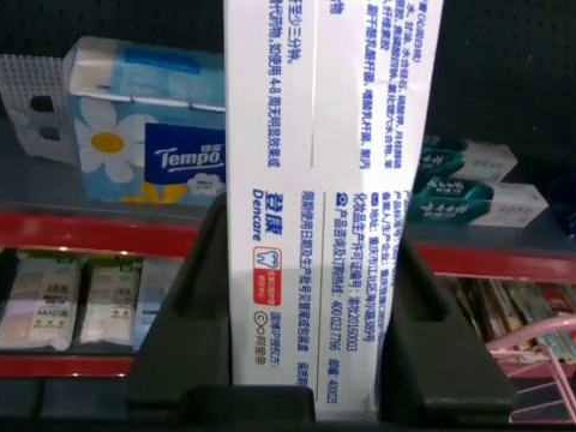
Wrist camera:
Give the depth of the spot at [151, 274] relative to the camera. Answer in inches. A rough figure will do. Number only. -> 31
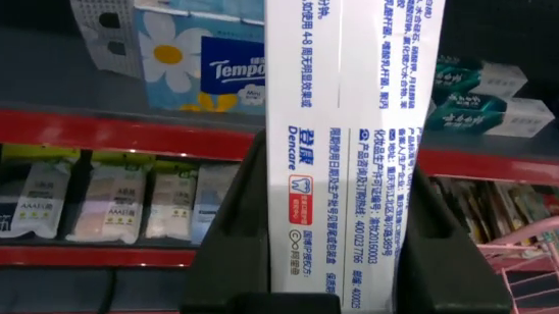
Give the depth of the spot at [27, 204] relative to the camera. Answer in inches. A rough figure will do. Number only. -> 28
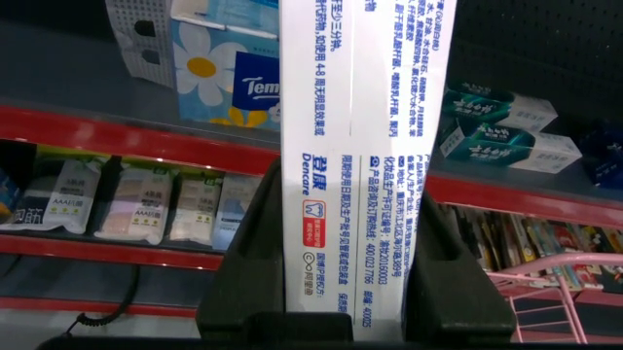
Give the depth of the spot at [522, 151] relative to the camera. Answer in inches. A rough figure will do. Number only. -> 19
